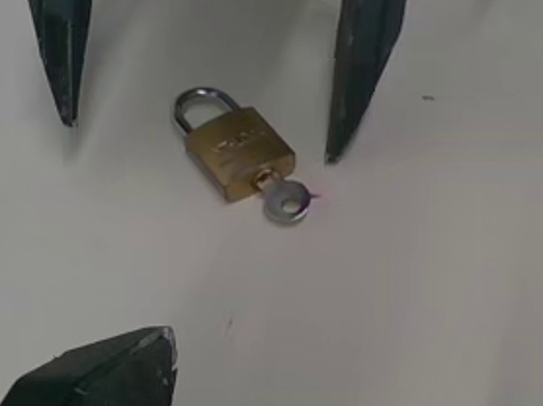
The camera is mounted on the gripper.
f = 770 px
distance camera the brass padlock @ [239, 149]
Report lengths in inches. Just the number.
8.1
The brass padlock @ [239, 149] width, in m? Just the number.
0.022
